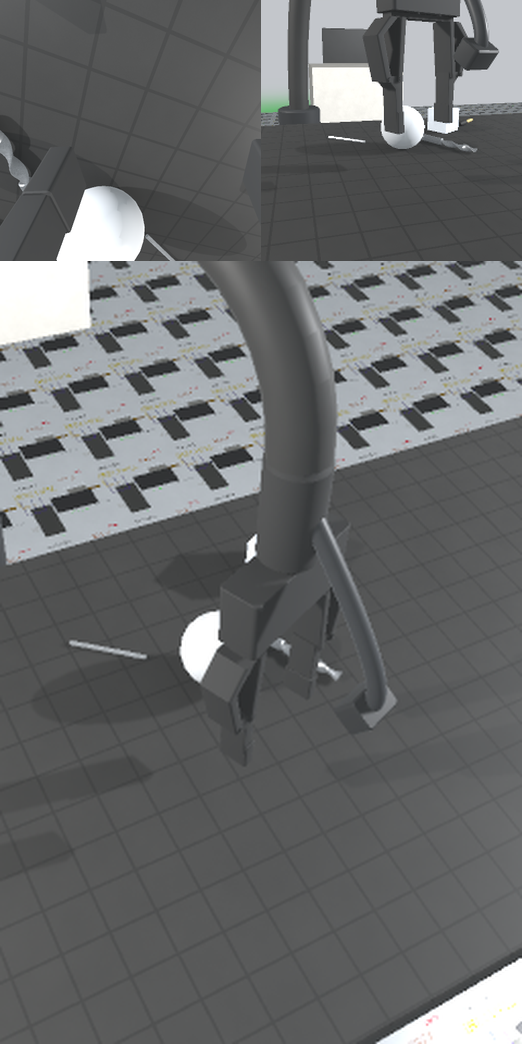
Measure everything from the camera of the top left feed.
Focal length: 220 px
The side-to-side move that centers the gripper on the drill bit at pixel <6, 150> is 11.2 centimeters left.
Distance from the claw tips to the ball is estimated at 7.4 centimeters.
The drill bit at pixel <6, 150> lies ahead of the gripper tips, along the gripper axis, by 5.1 centimeters.
